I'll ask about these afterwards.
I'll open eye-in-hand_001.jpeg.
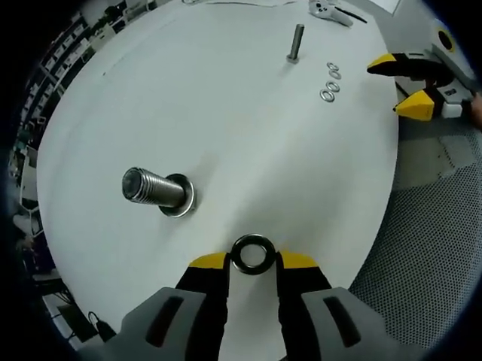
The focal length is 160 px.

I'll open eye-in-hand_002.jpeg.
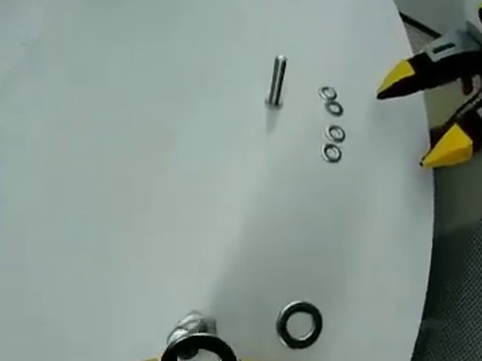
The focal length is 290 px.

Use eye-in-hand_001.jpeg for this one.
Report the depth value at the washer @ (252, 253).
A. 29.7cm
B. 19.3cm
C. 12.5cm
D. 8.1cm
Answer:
C
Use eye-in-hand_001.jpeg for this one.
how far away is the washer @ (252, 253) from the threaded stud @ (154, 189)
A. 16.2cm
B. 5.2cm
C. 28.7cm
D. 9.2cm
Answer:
D
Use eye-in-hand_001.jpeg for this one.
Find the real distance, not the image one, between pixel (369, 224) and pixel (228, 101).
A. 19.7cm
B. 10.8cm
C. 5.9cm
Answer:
A
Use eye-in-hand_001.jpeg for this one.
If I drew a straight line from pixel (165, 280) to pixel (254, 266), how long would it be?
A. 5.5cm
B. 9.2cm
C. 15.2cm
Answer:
B
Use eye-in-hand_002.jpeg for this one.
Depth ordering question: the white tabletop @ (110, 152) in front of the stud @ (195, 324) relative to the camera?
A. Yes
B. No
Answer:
B
